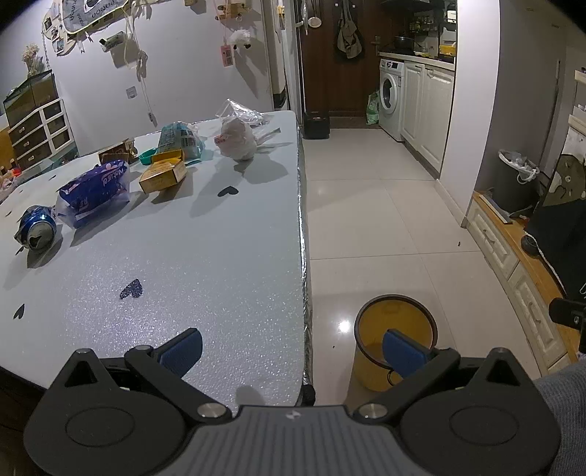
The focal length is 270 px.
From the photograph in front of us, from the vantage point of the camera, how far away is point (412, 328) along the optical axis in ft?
2.728

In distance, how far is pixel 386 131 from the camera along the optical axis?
262.8 centimetres

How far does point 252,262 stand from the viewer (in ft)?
0.803

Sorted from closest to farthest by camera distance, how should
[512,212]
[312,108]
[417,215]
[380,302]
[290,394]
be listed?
[290,394]
[380,302]
[512,212]
[417,215]
[312,108]

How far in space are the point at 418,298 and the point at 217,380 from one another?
1.130 m

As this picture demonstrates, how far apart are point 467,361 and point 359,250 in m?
1.306

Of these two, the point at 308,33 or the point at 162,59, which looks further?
the point at 308,33

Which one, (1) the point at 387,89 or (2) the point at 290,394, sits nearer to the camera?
(2) the point at 290,394

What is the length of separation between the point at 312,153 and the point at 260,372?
7.738 feet

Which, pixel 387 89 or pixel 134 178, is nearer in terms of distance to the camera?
pixel 134 178

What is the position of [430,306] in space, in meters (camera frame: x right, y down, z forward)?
(0.600, 0.168, 1.085)

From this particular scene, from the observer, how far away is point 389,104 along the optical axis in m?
2.319

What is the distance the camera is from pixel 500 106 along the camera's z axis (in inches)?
34.63

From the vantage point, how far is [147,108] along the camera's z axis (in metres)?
1.037

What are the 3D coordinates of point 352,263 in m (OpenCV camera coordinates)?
(0.287, -0.021, 1.299)

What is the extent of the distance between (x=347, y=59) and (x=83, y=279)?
3.359 metres

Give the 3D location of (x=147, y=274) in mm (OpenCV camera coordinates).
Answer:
(-146, 6, 248)

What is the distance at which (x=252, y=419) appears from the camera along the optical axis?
5.9cm

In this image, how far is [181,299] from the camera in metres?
0.222

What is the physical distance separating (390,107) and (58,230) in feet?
9.378

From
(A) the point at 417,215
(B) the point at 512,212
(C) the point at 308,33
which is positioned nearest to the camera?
(B) the point at 512,212

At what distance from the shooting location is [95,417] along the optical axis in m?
0.048

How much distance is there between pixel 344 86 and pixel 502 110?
228.1 cm
